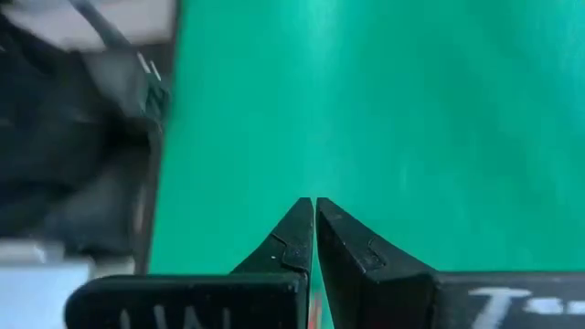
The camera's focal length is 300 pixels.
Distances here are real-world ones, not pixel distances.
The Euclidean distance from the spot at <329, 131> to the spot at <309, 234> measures 25.6 cm.
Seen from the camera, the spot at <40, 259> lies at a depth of 40.7 cm.
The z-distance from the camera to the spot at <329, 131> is 32.5 cm.
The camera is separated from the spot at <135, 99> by 31.4 cm.
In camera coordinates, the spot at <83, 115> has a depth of 35.7 cm.
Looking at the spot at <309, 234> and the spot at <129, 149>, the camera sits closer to the spot at <309, 234>.
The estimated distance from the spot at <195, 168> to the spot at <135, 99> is 9.6 cm.
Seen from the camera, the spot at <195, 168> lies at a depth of 34.5 cm.
